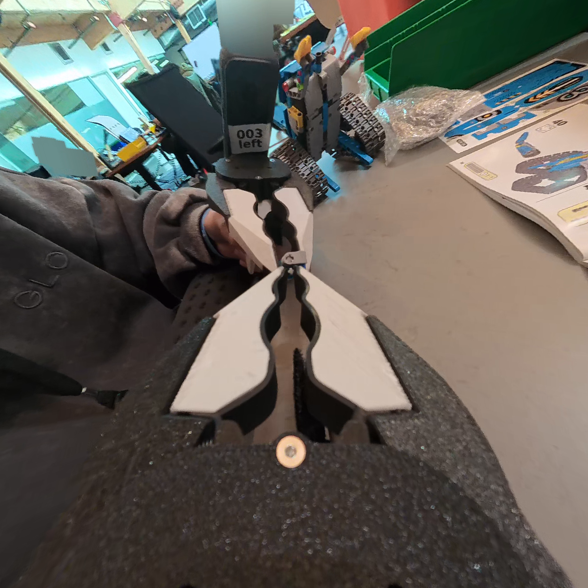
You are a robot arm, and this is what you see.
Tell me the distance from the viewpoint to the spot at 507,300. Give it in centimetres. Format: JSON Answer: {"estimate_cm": 17.6}
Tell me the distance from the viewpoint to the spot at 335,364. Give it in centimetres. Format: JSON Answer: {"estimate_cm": 7.5}
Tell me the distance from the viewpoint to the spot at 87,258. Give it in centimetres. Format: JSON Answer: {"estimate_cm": 36.3}
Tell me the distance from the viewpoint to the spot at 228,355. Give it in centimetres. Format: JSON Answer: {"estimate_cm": 7.9}
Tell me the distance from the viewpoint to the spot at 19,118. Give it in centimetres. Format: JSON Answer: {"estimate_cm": 418.9}
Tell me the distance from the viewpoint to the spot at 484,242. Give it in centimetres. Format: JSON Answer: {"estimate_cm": 21.2}
